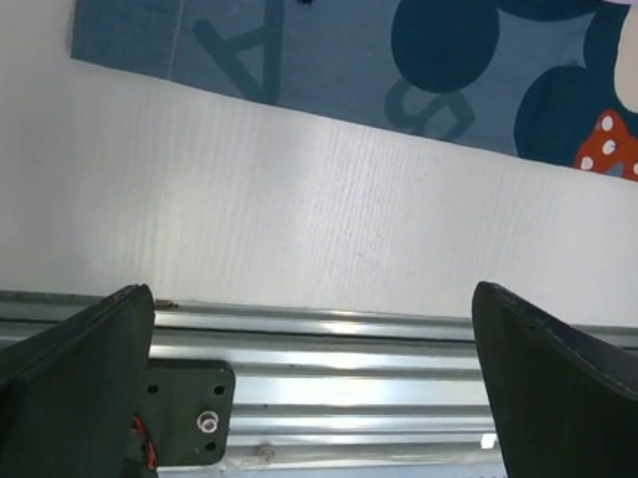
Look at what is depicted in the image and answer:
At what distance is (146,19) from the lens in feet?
0.947

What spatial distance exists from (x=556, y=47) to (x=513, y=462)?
12.28 inches

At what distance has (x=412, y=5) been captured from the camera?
326 mm

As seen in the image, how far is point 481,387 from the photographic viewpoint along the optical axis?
1.412ft

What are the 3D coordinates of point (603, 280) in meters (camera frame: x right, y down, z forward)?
(0.213, 0.031, 0.434)

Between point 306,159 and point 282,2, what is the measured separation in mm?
88

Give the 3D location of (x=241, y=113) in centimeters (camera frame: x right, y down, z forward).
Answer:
(-4.3, -7.0, 31.8)

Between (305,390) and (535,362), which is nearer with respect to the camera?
(535,362)

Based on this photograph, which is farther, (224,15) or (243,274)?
(243,274)

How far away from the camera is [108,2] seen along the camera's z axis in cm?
28.1

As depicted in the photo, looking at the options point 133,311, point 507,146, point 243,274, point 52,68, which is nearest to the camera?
point 133,311

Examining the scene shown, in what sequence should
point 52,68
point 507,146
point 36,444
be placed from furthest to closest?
point 507,146 → point 52,68 → point 36,444

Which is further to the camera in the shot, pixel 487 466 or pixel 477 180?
pixel 487 466

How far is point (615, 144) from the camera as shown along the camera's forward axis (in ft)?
1.296

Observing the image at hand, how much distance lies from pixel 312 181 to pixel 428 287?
0.372ft

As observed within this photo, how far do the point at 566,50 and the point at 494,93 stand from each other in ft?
0.184

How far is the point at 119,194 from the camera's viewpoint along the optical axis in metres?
0.313

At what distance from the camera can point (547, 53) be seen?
1.182 feet

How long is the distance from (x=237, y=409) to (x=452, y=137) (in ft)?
0.730

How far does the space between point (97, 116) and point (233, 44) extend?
0.081 meters

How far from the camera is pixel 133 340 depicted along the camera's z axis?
0.133 m

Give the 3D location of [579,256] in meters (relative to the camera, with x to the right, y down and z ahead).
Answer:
(0.190, 0.013, 0.420)

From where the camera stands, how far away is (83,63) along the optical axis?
0.287 m
